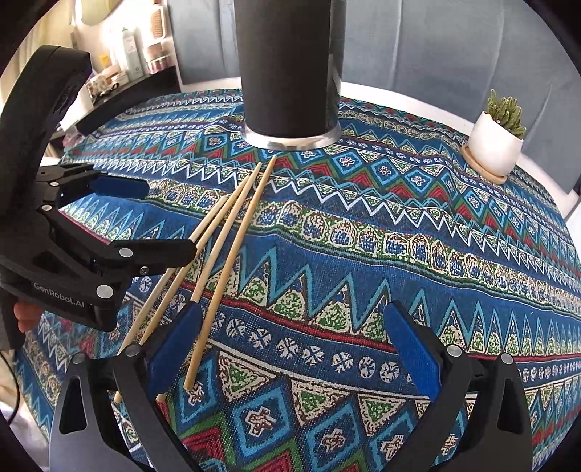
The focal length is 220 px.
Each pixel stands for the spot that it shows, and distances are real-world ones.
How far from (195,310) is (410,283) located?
124 mm

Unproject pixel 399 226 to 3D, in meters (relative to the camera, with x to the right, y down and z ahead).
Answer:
(0.081, -0.011, 0.150)

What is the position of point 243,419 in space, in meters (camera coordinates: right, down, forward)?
(-0.023, 0.088, 0.083)

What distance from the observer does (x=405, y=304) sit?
11.6 centimetres

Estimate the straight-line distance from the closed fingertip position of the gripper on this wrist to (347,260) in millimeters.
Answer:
43

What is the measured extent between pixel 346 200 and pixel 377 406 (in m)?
0.14

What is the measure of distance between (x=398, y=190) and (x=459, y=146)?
199 millimetres

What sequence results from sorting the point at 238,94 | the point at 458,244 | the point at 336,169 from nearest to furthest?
the point at 458,244, the point at 336,169, the point at 238,94

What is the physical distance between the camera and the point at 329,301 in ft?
0.40

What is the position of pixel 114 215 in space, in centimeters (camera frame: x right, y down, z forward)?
(-17.1, -2.6, 16.8)

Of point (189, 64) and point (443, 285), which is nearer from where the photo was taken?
point (443, 285)

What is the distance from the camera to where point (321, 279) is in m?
0.13

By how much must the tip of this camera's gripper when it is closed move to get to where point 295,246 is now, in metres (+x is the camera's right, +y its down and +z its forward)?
(0.002, -0.033, 0.013)

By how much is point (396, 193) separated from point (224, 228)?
142 millimetres

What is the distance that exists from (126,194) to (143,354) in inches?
6.36

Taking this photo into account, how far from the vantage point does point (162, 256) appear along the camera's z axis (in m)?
0.10

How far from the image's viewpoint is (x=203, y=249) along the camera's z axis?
0.463 ft

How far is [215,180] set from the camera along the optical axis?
0.19 meters

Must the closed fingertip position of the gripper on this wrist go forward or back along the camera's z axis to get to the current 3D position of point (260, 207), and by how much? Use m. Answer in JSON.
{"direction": "forward", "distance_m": 0.034}

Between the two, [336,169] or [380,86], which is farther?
[380,86]

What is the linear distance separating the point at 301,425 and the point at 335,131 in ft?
0.84

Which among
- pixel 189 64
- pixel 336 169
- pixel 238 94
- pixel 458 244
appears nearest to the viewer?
pixel 458 244

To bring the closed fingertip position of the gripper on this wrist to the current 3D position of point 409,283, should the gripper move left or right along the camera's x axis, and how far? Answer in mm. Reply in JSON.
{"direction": "right", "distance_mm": 74}

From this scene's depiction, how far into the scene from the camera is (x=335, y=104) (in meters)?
0.20

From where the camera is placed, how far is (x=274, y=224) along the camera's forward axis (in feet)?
0.50

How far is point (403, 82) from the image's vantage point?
1.055ft

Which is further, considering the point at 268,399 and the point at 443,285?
the point at 443,285
